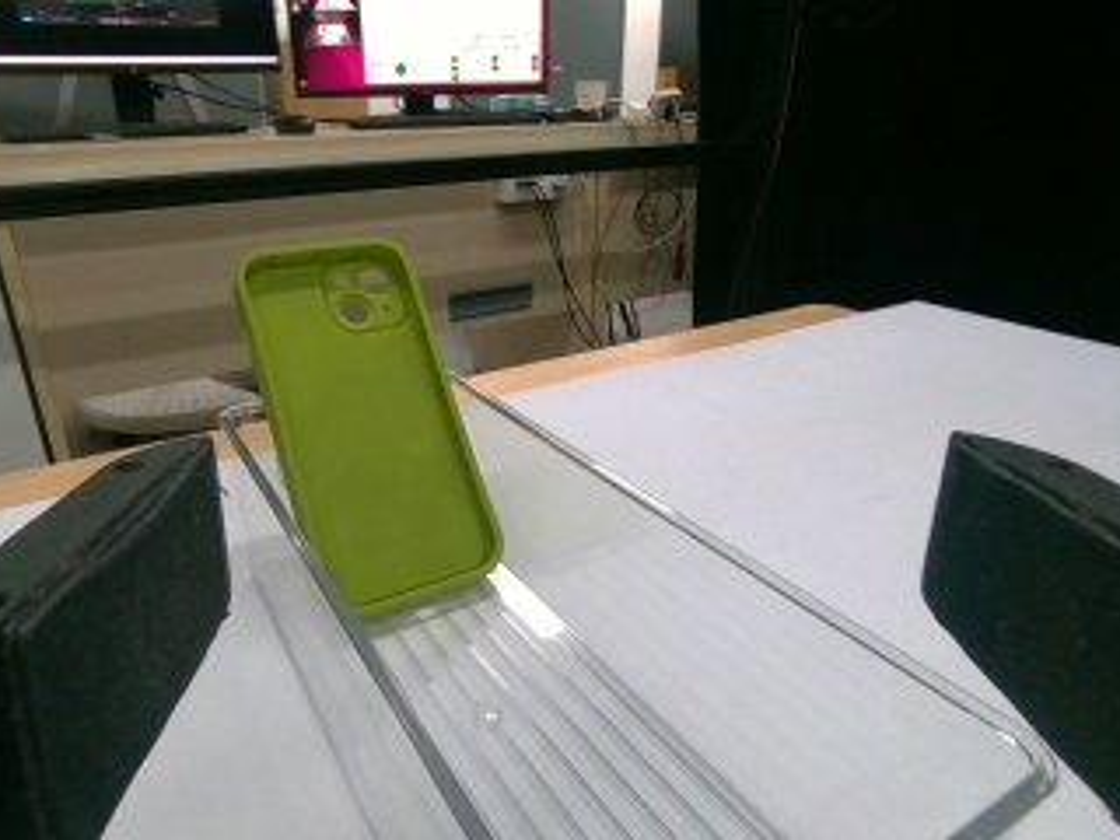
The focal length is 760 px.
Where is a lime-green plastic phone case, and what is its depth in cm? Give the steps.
Location: (390, 498)
Edges: (306, 250), (421, 596)
Size in the image = sqrt((421 - 306)**2 + (596 - 250)**2) = 365 px
True size ~ 15.2 cm
Depth = focal length * true size / size in the image = 760 * 15.2 / 365 = 31.6 cm
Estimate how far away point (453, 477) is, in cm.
31.7
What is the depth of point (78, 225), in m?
1.255
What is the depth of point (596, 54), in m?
2.618
